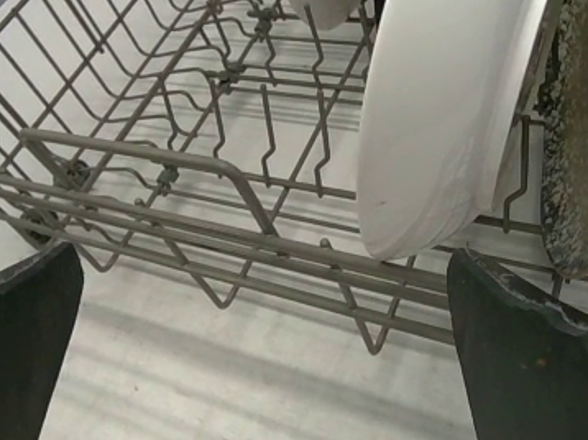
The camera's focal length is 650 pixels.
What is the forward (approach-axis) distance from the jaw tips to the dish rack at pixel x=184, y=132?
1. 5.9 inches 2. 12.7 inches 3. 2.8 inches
2. 12.7 inches
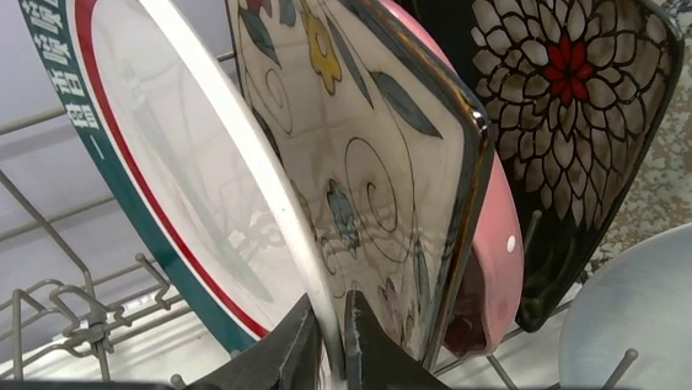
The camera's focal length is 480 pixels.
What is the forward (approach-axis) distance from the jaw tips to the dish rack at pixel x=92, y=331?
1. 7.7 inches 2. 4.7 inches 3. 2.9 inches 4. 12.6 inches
3. 2.9 inches
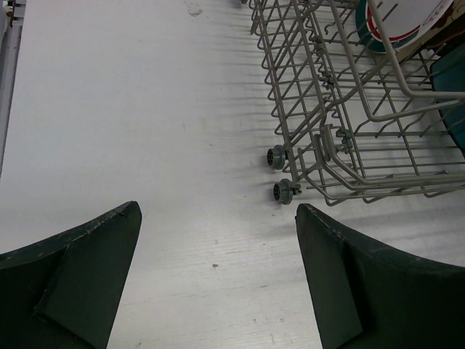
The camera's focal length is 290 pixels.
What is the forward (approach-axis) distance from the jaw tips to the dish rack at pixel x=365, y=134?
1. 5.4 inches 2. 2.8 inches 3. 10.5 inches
3. 10.5 inches
